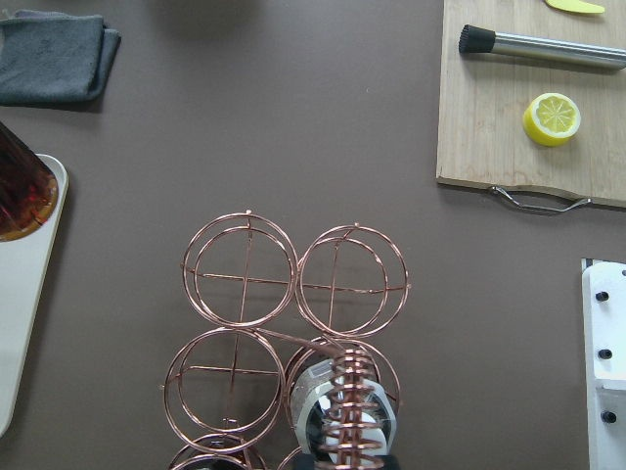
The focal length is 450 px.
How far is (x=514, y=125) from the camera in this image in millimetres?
531

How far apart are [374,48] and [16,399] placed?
1.821ft

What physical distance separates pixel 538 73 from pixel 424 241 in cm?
25.9

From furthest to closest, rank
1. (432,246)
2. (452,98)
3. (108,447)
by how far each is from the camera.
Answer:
(452,98) → (432,246) → (108,447)

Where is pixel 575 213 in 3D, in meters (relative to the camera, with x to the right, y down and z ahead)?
(0.299, -0.027, 0.519)

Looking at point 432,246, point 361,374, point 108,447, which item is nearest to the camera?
point 361,374

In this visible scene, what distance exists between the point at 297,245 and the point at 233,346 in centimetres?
12.6

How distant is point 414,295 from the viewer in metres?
0.485

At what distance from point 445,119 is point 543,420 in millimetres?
338

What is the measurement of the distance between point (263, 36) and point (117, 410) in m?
0.460

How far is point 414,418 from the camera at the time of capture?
45.0 cm

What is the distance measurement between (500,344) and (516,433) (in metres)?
0.087

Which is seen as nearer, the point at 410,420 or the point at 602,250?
the point at 410,420

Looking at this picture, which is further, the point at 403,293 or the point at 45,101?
the point at 45,101

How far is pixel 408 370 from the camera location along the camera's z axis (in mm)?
463

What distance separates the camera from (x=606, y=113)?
541mm

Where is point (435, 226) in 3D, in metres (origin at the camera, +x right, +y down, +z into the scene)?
(0.136, -0.012, 0.508)

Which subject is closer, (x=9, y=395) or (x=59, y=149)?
(x=9, y=395)

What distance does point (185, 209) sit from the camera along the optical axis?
1.656 feet

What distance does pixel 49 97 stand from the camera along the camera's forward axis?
52.5cm

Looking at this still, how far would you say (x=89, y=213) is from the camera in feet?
1.639

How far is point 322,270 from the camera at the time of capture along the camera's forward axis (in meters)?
0.490

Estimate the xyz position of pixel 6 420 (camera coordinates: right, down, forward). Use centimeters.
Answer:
(-29.1, 17.3, 42.8)
